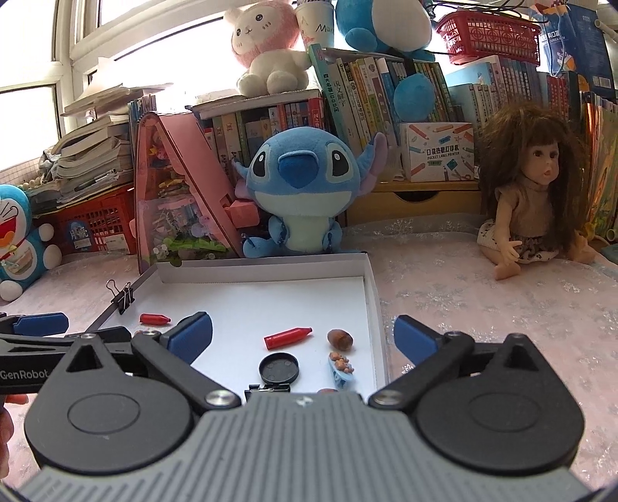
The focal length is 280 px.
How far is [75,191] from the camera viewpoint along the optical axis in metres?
0.43

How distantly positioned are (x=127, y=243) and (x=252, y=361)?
39.8 cm

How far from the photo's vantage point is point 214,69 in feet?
1.78

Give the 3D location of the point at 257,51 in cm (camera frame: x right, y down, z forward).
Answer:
(-9.1, -36.5, 44.8)

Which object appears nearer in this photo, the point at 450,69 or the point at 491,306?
the point at 491,306

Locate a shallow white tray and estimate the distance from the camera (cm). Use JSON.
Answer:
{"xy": [270, 272], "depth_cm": 35.8}

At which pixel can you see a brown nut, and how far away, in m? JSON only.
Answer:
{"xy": [340, 339], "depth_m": 0.239}

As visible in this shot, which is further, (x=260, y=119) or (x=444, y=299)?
(x=260, y=119)

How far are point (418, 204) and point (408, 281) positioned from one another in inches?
6.16

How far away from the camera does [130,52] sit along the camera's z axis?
540mm

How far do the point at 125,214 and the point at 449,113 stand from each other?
610 mm

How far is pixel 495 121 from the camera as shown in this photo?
11.46 inches

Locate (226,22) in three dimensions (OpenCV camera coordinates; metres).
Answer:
(-0.180, -0.509, 0.492)

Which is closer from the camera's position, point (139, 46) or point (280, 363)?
point (280, 363)

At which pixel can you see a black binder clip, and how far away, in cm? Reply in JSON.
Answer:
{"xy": [123, 297], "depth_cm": 29.8}

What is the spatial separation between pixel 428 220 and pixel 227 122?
1.197ft

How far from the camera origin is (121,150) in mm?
410

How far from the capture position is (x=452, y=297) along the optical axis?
28.9 centimetres

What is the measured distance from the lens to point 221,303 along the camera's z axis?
32.8 cm

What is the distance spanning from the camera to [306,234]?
1.168ft

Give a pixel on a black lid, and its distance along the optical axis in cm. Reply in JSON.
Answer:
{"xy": [279, 368], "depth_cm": 22.5}

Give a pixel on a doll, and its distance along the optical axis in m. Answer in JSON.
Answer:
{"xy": [529, 193], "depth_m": 0.305}
